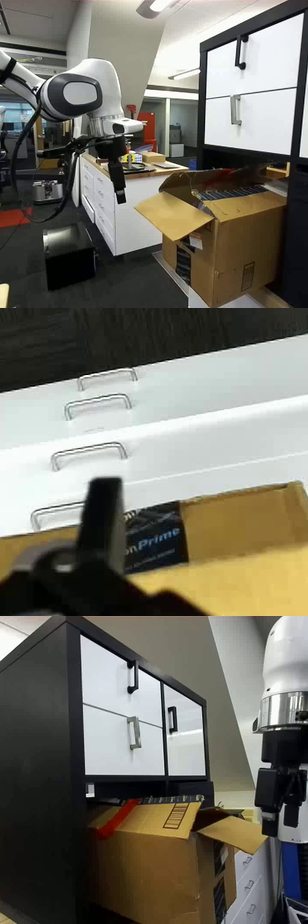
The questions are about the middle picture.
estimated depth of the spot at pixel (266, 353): 1.17 meters
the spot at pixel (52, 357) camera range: 1.37 meters
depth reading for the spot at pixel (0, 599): 0.12 meters
